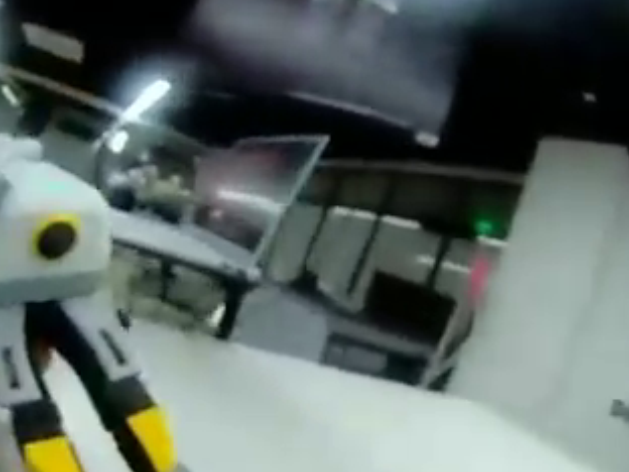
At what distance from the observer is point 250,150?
0.870 m

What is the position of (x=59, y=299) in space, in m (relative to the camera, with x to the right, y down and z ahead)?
(-0.144, 0.030, 0.210)

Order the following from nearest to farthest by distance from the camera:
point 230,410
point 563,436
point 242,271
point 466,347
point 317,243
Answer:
point 230,410, point 242,271, point 563,436, point 466,347, point 317,243

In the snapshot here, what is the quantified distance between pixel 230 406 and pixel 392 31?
0.650m

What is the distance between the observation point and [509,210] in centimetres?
355.7

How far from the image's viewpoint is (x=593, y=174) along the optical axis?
2461 mm

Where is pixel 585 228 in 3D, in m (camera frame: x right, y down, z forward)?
(1.740, -0.127, 2.386)

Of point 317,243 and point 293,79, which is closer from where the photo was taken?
point 293,79

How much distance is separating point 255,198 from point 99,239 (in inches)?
21.31

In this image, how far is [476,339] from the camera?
2666 millimetres

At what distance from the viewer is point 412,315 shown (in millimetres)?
3354

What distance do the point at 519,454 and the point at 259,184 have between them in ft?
2.312

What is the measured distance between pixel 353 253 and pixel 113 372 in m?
4.643

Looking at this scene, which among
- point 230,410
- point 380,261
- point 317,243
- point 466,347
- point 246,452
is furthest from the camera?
point 317,243

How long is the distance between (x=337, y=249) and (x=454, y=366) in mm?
2503

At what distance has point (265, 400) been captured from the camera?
47.6 centimetres

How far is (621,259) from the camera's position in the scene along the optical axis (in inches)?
89.76

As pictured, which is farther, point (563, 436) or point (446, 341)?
point (446, 341)

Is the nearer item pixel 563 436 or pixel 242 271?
pixel 242 271

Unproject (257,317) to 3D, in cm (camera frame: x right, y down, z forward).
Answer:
(-36.0, 50.9, 264.1)

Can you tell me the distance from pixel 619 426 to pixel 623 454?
0.177m

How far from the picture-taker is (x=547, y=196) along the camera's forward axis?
8.758 feet

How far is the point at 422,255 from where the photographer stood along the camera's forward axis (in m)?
4.110
